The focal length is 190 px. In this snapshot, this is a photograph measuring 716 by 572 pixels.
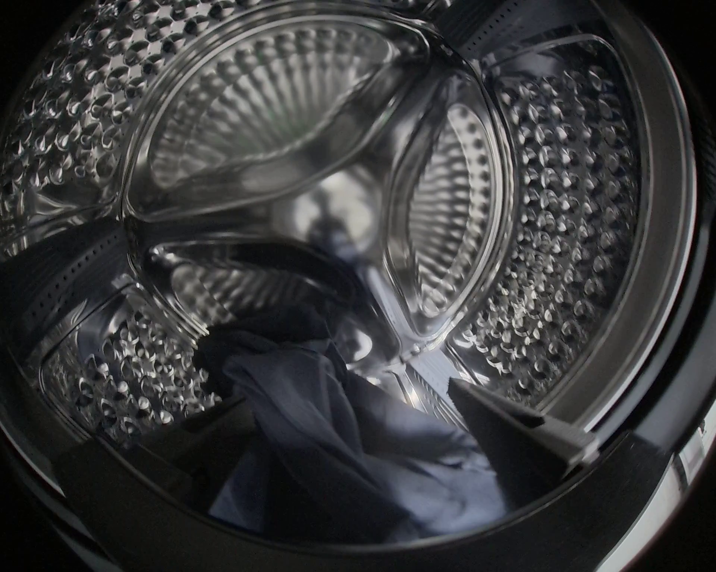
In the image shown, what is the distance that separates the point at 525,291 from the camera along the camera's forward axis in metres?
0.212

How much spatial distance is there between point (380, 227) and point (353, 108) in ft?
0.386

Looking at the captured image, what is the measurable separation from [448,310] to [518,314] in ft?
0.358

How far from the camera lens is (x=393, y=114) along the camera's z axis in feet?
0.459

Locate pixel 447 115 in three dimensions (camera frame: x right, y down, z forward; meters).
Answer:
(0.104, -0.198, 0.167)

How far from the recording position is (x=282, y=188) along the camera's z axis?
0.514ft

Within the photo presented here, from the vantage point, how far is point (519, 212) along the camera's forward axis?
213mm

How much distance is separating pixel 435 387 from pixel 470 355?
0.083 meters

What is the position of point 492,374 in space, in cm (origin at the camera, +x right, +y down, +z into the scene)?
(18.4, 12.4, 21.8)

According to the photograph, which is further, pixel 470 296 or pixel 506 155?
pixel 470 296

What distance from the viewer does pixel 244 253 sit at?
17.9 centimetres

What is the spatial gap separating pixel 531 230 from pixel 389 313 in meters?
0.229

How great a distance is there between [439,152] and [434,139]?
0.019 meters

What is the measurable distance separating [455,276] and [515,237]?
109mm

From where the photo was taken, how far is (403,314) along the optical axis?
0.261 metres

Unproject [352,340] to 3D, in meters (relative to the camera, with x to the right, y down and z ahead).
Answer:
(-0.007, 0.078, 0.269)

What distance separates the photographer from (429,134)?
0.534 feet

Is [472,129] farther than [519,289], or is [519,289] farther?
[519,289]

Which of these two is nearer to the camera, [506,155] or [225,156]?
[225,156]

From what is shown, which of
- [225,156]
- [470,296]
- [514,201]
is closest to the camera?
[225,156]

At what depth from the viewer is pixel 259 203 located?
16.0cm

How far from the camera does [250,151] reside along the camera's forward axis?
13.9cm

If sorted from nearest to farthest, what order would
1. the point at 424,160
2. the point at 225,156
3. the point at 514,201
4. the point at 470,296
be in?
the point at 225,156
the point at 424,160
the point at 514,201
the point at 470,296
